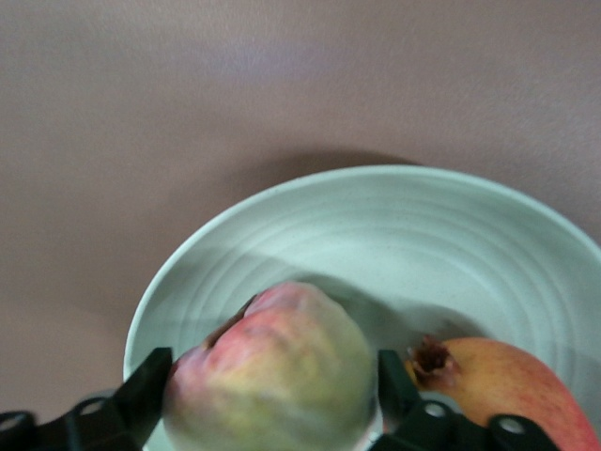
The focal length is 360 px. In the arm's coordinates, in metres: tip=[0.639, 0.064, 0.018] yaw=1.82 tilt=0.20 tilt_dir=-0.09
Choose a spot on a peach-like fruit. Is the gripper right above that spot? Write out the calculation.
Peach-like fruit: pixel (278, 371)
Going straight down, the gripper lands at: (283, 332)
Error right in the image ~ 0.006 m
Error up in the image ~ 0.026 m (measured in the arm's xy plane; from this camera angle, the point appears below the landing spot)
Image right, in the arm's axes = (cos(yaw), sin(yaw)) = (cos(1.82), sin(1.82)) = (-0.247, 0.969)
Image up, in the arm's axes = (-sin(yaw), cos(yaw)) = (-0.969, -0.247)
Move = error right * image right + error up * image up = 0.006 * (-0.247, 0.969) + 0.026 * (-0.969, -0.247) = (-0.027, -0.001) m
Goal = tip + move = (0.639, 0.064) + (-0.027, -0.001) = (0.612, 0.063) m
Length of the move = sqrt((-0.027)**2 + (-0.001)**2) = 0.027 m
Lined up (within 0.02 m)? 0.027 >= 0.02, so no
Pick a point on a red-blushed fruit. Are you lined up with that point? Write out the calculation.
Red-blushed fruit: pixel (507, 381)
Going straight down, the gripper lands at: (283, 332)
Error right in the image ~ 0.085 m
Error up in the image ~ 0.015 m (measured in the arm's xy plane; from this camera angle, the point appears below the landing spot)
Image right, in the arm's axes = (cos(yaw), sin(yaw)) = (cos(1.82), sin(1.82)) = (-0.247, 0.969)
Image up, in the arm's axes = (-sin(yaw), cos(yaw)) = (-0.969, -0.247)
Move = error right * image right + error up * image up = 0.085 * (-0.247, 0.969) + 0.015 * (-0.969, -0.247) = (-0.036, 0.079) m
Goal = tip + move = (0.639, 0.064) + (-0.036, 0.079) = (0.603, 0.143) m
Length of the move = sqrt((-0.036)**2 + 0.079**2) = 0.087 m
Lined up (within 0.02 m)? 0.087 >= 0.02, so no
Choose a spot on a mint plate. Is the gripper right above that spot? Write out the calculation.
Mint plate: pixel (376, 236)
Going straight down, the gripper lands at: (283, 332)
Error right in the image ~ 0.043 m
Error up in the image ~ 0.055 m
Image right, in the arm's axes = (cos(yaw), sin(yaw)) = (cos(1.82), sin(1.82)) = (-0.247, 0.969)
Image up, in the arm's axes = (-sin(yaw), cos(yaw)) = (-0.969, -0.247)
Move = error right * image right + error up * image up = 0.043 * (-0.247, 0.969) + 0.055 * (-0.969, -0.247) = (-0.064, 0.028) m
Goal = tip + move = (0.639, 0.064) + (-0.064, 0.028) = (0.575, 0.092) m
Length of the move = sqrt((-0.064)**2 + 0.028**2) = 0.070 m
Lined up (within 0.02 m)? 0.070 >= 0.02, so no
